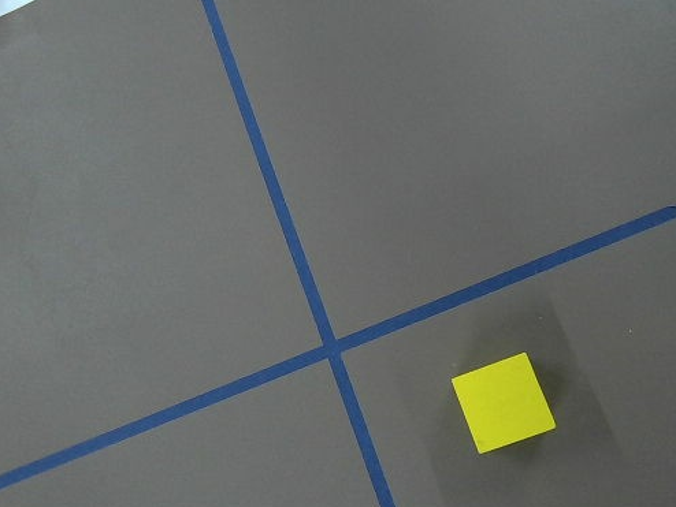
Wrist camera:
**Question:** Estimate the distance that separates the point at (279,392) and the point at (374,383). [cm]
**Answer:** Around 7.1 cm.

**Question:** what depth is the point at (374,383) at
[cm]
**Answer:** Roughly 46.4 cm.

**Question:** What depth does the camera see the point at (278,396) at, in cm?
**Answer:** The depth is 47.7 cm.

**Question:** Estimate the real-world distance between the point at (329,331) and the point at (517,412). [cm]
**Answer:** The distance is about 15.2 cm.

**Question:** If I'm looking through this camera, how far away is the point at (329,331), in cm?
**Answer:** The depth is 47.8 cm.

**Question:** Estimate the camera's range to the point at (179,444). [cm]
**Answer:** Roughly 48.6 cm.

**Question:** Tell me the depth offset from the point at (517,412) to the point at (130,73). [cm]
**Answer:** About 16.9 cm further away.

**Question:** Length of the straight line joining the point at (130,73) and the point at (278,396), in cm?
**Answer:** Close to 30.8 cm.

